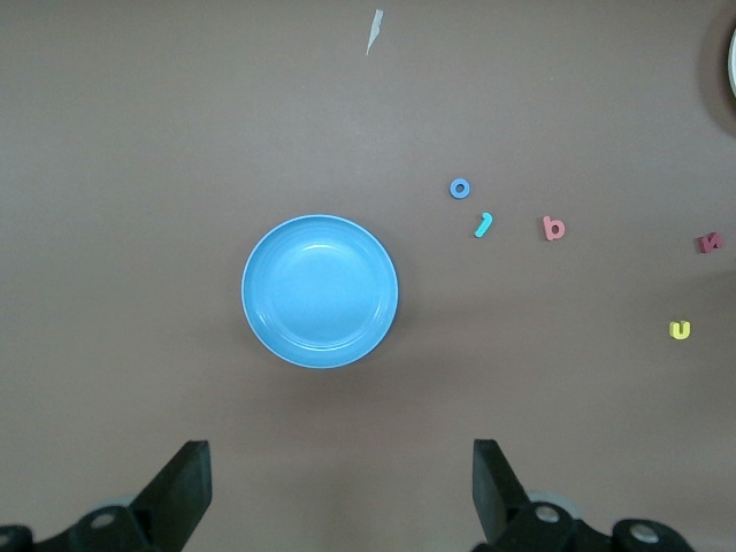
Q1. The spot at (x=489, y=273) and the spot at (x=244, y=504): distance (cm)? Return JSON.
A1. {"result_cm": 47.2}

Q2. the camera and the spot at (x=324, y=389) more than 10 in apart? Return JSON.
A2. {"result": true}

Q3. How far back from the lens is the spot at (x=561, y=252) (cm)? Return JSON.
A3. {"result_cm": 58.7}

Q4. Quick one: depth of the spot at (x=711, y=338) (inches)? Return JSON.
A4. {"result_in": 23.9}

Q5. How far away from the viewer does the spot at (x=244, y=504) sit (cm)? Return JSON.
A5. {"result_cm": 63.0}

